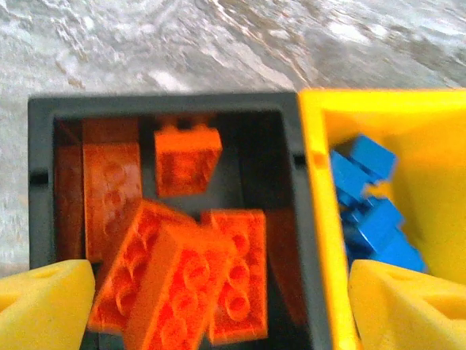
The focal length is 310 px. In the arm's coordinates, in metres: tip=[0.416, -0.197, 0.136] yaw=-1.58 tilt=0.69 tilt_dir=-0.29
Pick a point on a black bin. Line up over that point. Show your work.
Black bin: pixel (39, 169)
Going straight down, the gripper lands at: (197, 262)
Gap right in the image ≈ -0.065 m
Gap up in the image ≈ 0.037 m
Image right, in the arm's axes = (cos(yaw), sin(yaw)) = (cos(-1.58), sin(-1.58)) = (-0.009, -1.000)
Image up, in the arm's axes = (-sin(yaw), cos(yaw)) = (1.000, -0.009)
Move = gap right · image right + gap up · image up = -0.065 · (-0.009, -1.000) + 0.037 · (1.000, -0.009) = (0.038, 0.065) m
New position = tip + move = (0.416, -0.197) + (0.038, 0.065) = (0.454, -0.132) m
Distance to move = √(0.038² + 0.065²) = 0.075 m
Lined up before moving (within 0.02 m)? 0.075 ≥ 0.02, so no
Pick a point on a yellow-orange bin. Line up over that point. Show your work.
Yellow-orange bin: pixel (426, 152)
Going straight down, the gripper lands at: (197, 262)
Gap right in the image ≈ 0.160 m
Gap up in the image ≈ 0.063 m
Image right, in the arm's axes = (cos(yaw), sin(yaw)) = (cos(-1.58), sin(-1.58)) = (-0.009, -1.000)
Image up, in the arm's axes = (-sin(yaw), cos(yaw)) = (1.000, -0.009)
Move = gap right · image right + gap up · image up = 0.160 · (-0.009, -1.000) + 0.063 · (1.000, -0.009) = (0.062, -0.161) m
New position = tip + move = (0.416, -0.197) + (0.062, -0.161) = (0.478, -0.358) m
Distance to move = √(0.062² + (-0.161)²) = 0.173 m
Lined up before moving (within 0.02 m)? 0.173 ≥ 0.02, so no
